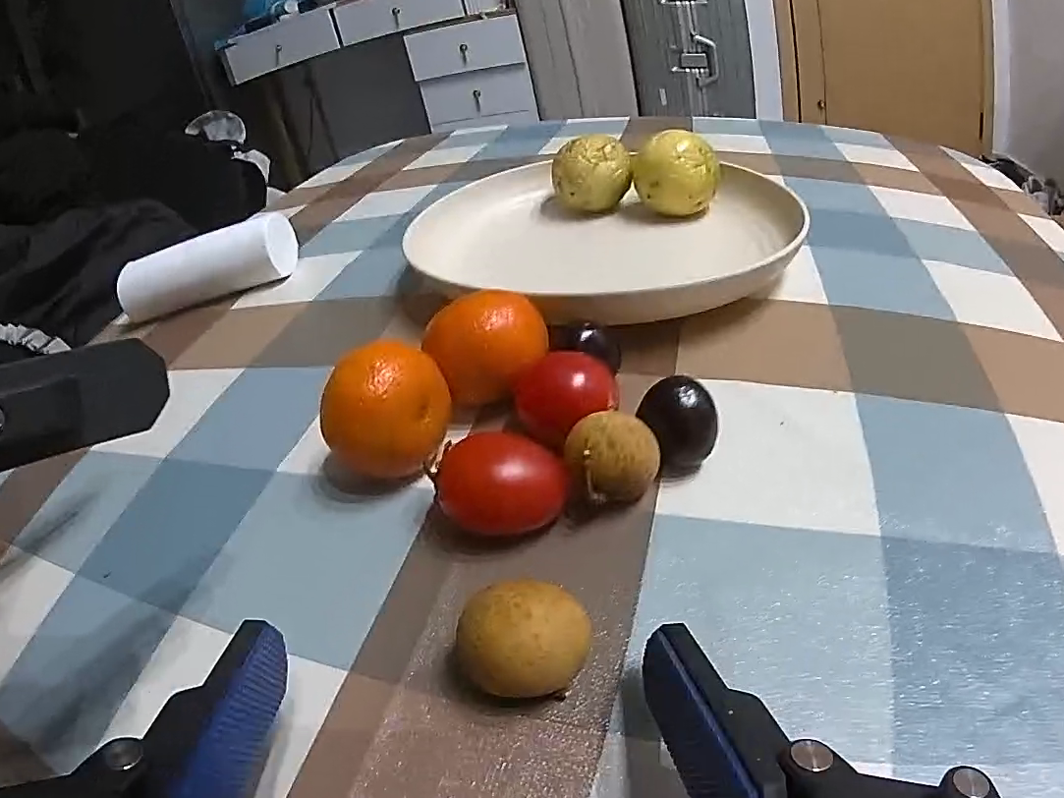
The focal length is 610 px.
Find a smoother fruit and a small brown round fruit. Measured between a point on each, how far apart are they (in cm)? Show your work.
Smoother fruit: pixel (387, 400), depth ≈ 17.1 cm
Small brown round fruit: pixel (524, 635), depth ≈ 11.8 cm
Difference across the image ≈ 6.4 cm
Depth difference = 17.1 - 11.8 = 5.3 cm
Total distance = sqrt(difference across the image^2 + depth difference^2) = sqrt(6.4^2 + 5.3^2) = 8.3 cm
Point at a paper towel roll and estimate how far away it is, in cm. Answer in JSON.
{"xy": [251, 254], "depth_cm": 33.2}
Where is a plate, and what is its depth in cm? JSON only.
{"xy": [622, 266], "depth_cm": 26.6}
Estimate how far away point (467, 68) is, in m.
1.503
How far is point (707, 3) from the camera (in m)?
1.159
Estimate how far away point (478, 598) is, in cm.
12.7
